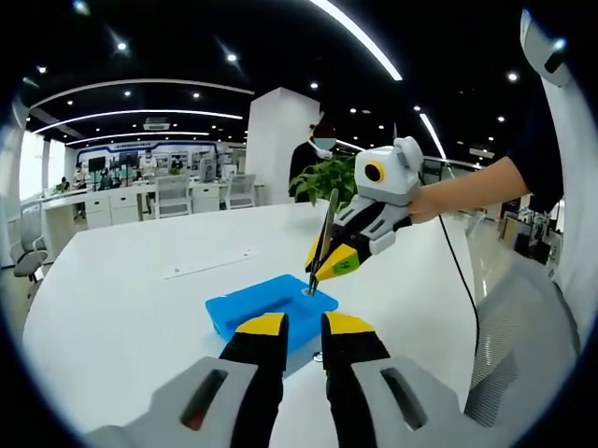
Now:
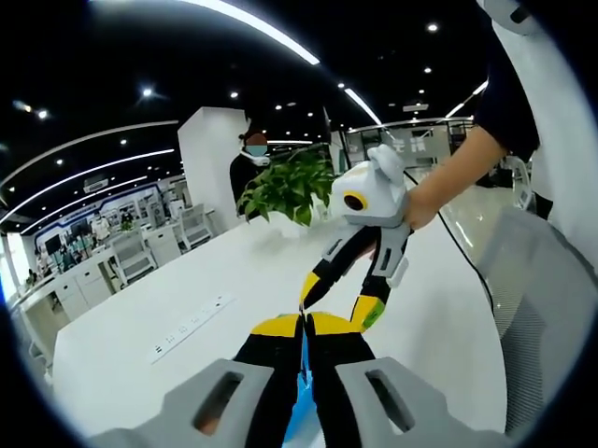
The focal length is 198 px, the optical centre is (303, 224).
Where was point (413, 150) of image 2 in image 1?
hidden
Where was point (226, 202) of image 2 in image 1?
[278, 181]
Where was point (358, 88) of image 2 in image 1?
[432, 116]
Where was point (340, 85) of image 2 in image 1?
[416, 108]
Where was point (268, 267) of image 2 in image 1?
[300, 242]
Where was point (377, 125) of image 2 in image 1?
[442, 159]
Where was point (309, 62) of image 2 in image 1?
[392, 76]
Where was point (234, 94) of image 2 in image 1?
[314, 85]
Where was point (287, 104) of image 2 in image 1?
[362, 110]
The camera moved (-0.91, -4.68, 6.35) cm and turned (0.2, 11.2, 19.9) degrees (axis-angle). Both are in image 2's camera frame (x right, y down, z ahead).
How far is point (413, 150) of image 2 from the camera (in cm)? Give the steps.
Same point in image 1: hidden, so can't triangulate
Depth ≈ 489.3 cm
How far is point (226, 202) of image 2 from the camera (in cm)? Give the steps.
Same point in image 1: (278, 181)
Lens distortion: small
Corrected for the turn = (278, 181) rotated by (-0.2, -11.2, -19.9) degrees = (224, 198)
Disparity in y = 198 - 202 = -4 px, too small to triangulate
Depth ≈ 302.5 cm
